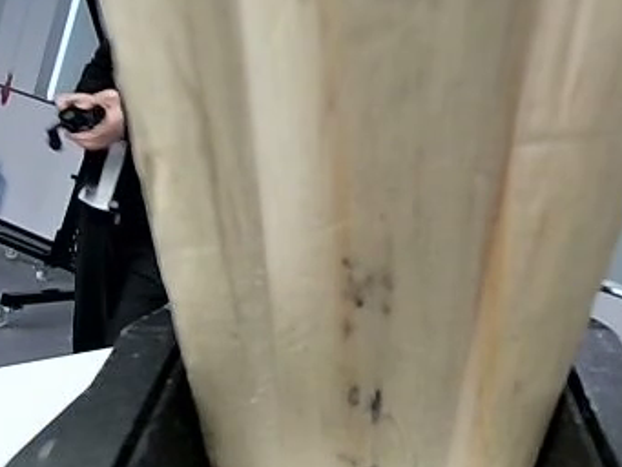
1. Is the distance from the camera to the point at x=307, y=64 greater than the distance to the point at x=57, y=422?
no
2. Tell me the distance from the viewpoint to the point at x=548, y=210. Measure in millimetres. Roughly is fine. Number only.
47
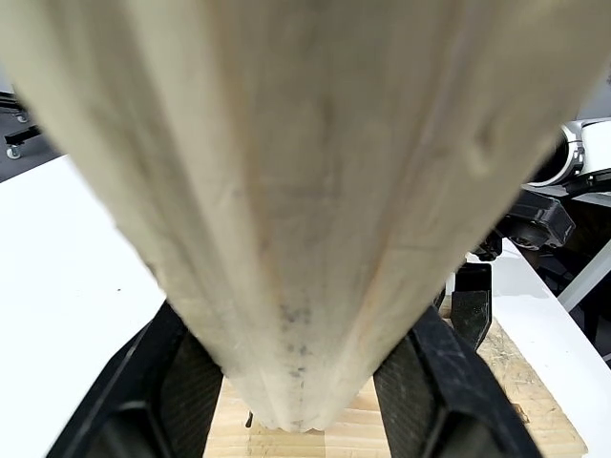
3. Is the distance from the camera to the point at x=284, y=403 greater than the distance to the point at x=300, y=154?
yes
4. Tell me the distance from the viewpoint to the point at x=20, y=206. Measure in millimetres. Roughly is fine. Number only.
288
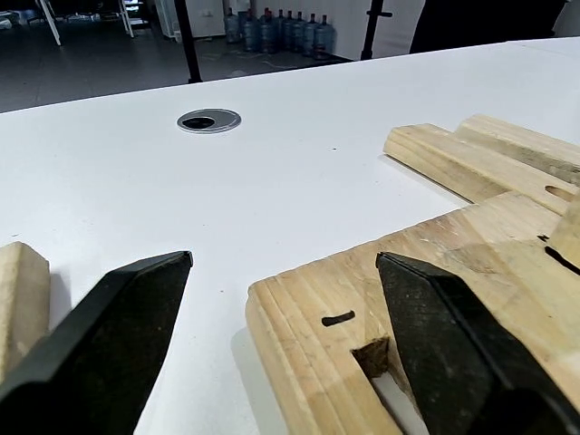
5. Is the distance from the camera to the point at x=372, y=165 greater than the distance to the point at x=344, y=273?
yes
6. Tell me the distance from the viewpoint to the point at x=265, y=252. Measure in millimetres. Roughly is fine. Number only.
129
